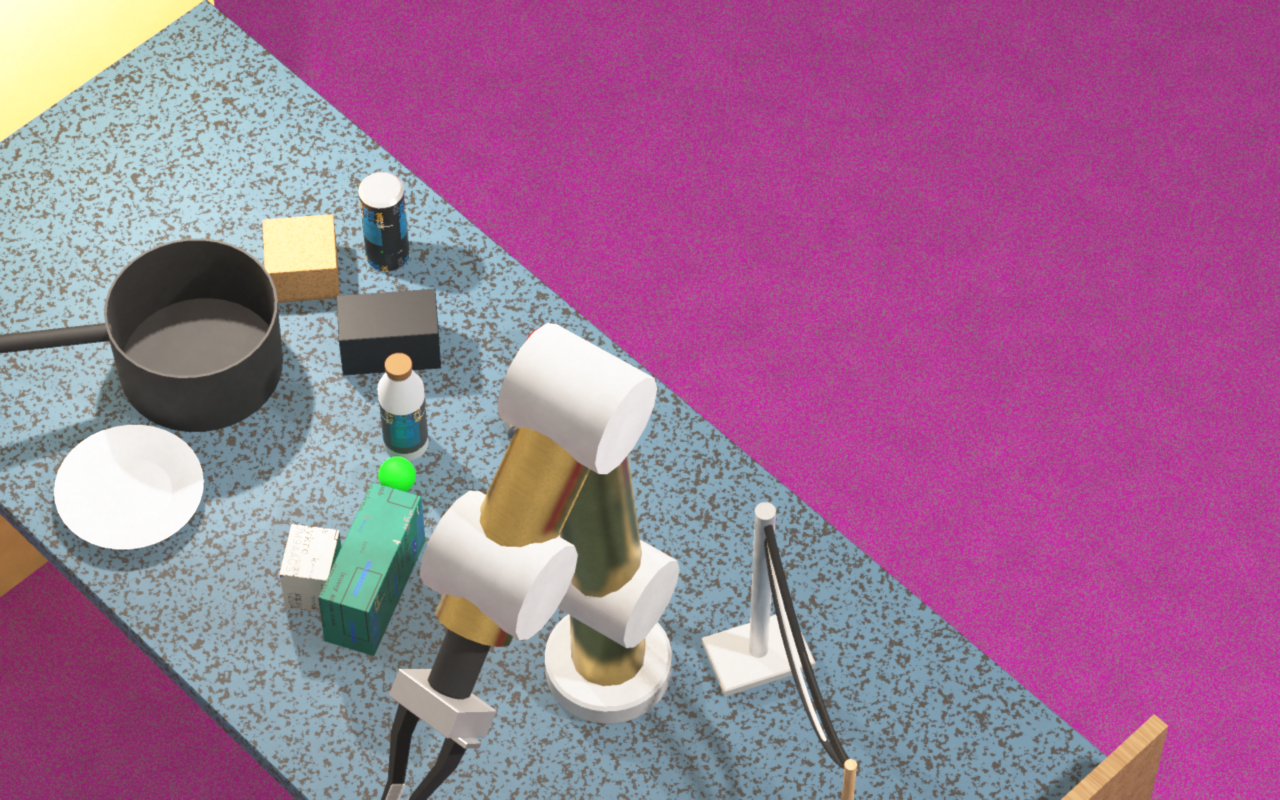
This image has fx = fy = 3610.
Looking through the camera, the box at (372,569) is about 3.99m away.
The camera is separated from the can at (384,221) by 4.25m.
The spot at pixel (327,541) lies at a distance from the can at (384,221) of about 0.43m.
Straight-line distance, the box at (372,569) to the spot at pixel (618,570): 0.35m.
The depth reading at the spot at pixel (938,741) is 3.97m.
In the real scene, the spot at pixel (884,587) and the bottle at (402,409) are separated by 0.58m, point to point.
